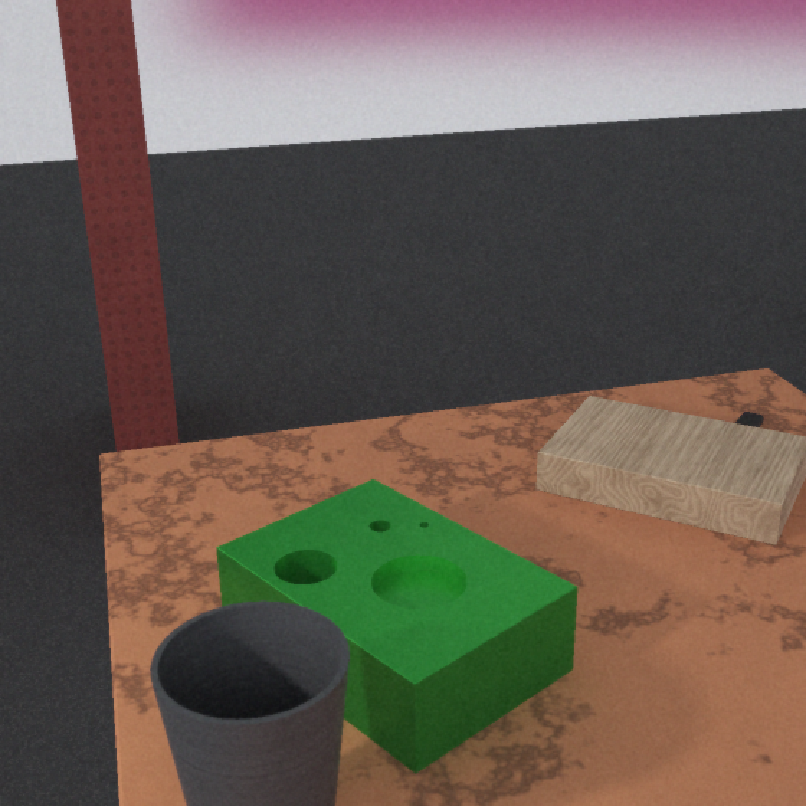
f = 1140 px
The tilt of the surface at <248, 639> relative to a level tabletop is 83 degrees.
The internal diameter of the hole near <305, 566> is 3.5 cm.
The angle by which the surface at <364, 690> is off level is 90 degrees.
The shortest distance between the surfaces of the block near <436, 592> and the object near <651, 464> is 13.6 cm.
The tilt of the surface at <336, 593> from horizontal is 0 degrees.
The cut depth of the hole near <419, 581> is 1.1 cm.
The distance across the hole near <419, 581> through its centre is 5.1 cm.
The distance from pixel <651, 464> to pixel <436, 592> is 22.7 cm.
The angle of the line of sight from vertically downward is 65 degrees.
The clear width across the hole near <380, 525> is 1.3 cm.
